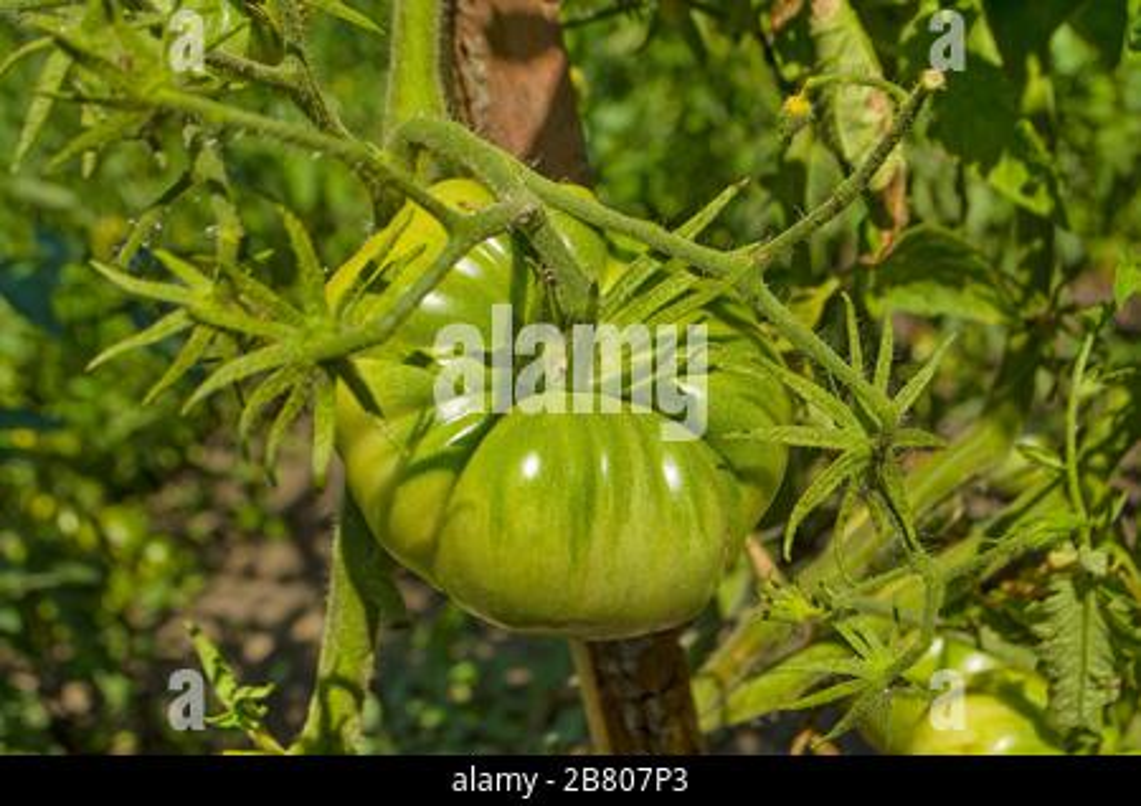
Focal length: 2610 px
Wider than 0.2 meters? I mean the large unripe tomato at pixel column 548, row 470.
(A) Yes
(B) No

(B) No

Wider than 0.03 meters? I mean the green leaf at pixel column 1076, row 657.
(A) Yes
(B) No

(B) No

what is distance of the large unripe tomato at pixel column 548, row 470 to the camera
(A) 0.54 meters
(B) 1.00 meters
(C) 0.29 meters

(A) 0.54 meters

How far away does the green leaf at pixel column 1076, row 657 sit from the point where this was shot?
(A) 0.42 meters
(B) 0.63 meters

(B) 0.63 meters

